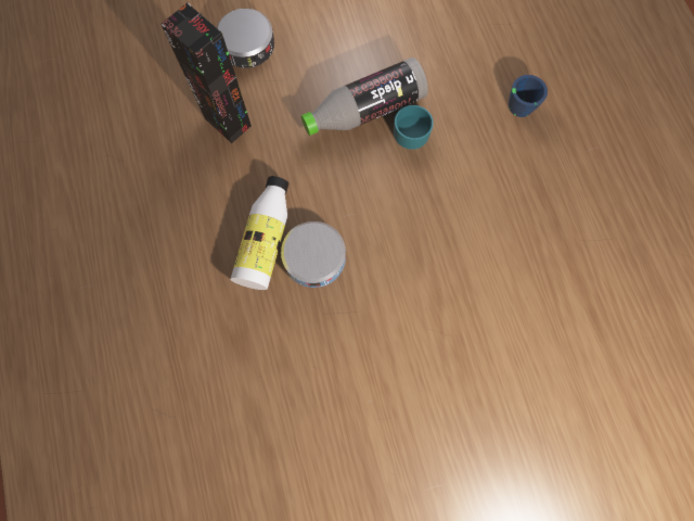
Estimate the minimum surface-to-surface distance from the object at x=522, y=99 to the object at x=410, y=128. approx. 4.7 in
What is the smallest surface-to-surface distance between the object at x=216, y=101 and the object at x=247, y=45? approx. 2.4 in
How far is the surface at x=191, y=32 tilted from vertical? approx. 90°
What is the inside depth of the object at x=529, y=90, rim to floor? approx. 1.5 in
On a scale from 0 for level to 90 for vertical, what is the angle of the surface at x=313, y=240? approx. 0°
